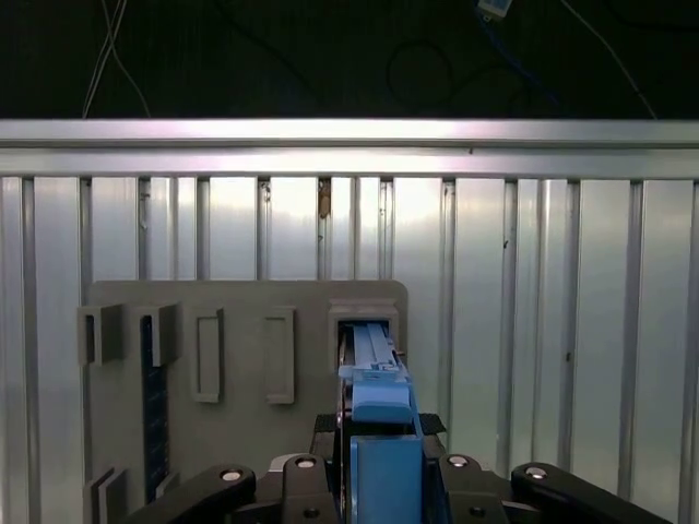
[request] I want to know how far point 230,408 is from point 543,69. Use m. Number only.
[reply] 1.141
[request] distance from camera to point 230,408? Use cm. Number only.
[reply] 28.0
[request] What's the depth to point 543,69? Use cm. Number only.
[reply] 107.7
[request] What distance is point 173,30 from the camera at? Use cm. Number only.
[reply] 110.9
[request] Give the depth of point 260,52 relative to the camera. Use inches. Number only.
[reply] 43.3
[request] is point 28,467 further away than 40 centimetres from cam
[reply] nope
